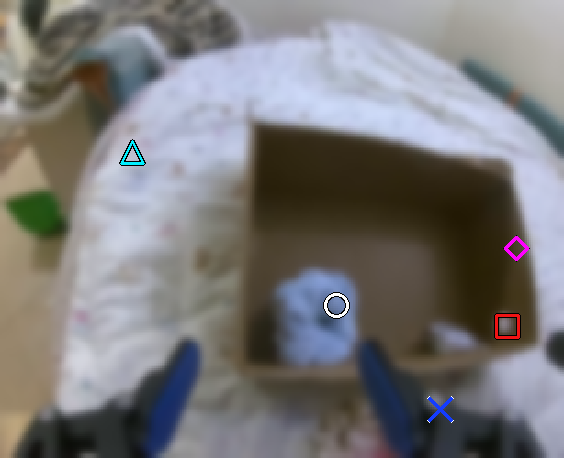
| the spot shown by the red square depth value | 22.6 centimetres |
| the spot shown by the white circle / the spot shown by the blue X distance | 14.5 centimetres |
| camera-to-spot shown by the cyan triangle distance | 34.8 centimetres |
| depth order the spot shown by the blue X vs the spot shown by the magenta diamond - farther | the spot shown by the magenta diamond |
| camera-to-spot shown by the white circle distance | 20.6 centimetres |
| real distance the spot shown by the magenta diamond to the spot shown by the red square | 8.4 centimetres |
